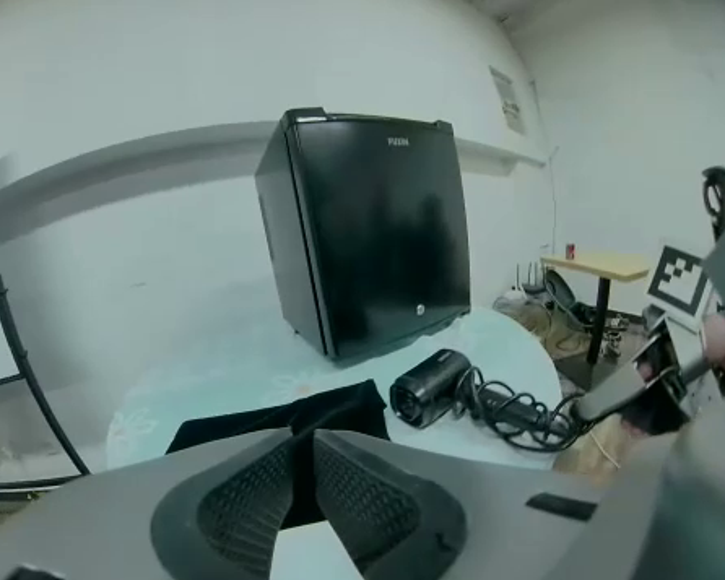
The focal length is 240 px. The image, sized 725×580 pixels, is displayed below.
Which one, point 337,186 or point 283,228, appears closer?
point 337,186

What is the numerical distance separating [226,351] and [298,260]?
0.372 meters

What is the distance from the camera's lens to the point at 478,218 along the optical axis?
1703 millimetres

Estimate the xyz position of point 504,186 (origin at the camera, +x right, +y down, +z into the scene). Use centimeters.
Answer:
(118.5, -84.5, 188.5)

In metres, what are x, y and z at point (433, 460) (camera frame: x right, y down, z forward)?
(0.026, 0.055, 0.071)

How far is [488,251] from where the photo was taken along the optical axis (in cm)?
180.8

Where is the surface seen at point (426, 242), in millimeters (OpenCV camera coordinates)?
(135, -98, 517)

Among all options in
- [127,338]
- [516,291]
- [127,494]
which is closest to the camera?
[127,494]

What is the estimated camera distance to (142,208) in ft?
2.156

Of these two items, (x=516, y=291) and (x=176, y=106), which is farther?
(x=516, y=291)

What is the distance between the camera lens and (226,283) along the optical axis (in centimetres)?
86.8

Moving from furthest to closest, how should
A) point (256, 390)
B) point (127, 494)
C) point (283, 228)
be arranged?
point (283, 228) → point (256, 390) → point (127, 494)

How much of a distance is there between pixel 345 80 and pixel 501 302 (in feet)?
5.941

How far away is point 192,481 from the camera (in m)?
0.047

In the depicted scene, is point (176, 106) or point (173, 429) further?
point (176, 106)

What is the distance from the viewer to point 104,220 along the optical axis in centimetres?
57.7

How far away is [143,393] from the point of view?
39.2 cm

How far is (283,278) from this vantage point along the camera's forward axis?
62.8 centimetres

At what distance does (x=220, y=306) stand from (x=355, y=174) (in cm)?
76.0

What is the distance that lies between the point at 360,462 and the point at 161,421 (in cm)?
47.5

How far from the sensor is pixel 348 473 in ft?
0.240

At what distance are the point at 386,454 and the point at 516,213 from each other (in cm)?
246.7

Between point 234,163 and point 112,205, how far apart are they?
507 millimetres
